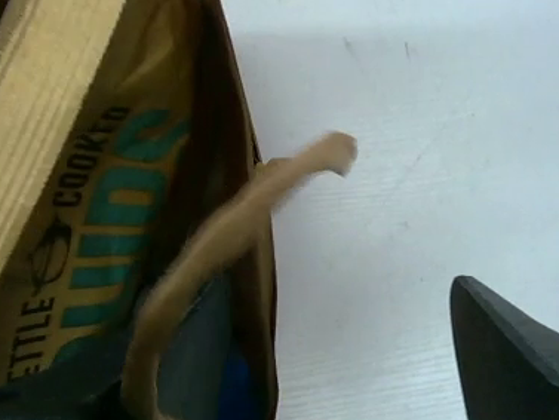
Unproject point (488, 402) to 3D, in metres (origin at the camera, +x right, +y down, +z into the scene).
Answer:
(0.041, 0.038, 0.111)

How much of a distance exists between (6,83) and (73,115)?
0.016m

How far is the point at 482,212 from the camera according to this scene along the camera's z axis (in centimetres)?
40.2

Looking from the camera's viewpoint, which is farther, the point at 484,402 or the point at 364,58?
the point at 364,58

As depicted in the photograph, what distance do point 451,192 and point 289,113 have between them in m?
0.127

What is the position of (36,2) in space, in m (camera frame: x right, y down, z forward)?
(-0.056, -0.048, 0.143)

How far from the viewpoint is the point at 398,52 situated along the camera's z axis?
412 millimetres

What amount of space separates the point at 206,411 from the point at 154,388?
0.038 m

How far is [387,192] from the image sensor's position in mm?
408

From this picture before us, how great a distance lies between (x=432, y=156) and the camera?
40.7cm

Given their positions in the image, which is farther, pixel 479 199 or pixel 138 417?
pixel 479 199

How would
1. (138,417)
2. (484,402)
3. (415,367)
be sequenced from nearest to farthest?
1. (138,417)
2. (484,402)
3. (415,367)

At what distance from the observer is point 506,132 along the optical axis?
403 millimetres

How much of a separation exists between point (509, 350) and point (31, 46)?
12.4 cm

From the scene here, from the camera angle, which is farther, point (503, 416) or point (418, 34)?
point (418, 34)

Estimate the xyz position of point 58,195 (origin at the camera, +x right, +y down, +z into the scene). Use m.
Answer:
(-0.070, -0.005, 0.195)

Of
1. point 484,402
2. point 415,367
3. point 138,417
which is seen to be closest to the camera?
point 138,417

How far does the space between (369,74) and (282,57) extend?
0.063 m

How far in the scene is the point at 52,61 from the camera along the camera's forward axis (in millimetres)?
143

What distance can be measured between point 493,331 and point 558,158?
13.36 inches

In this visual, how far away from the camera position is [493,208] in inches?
15.82

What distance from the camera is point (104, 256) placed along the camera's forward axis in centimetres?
21.6

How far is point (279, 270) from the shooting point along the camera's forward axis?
412mm
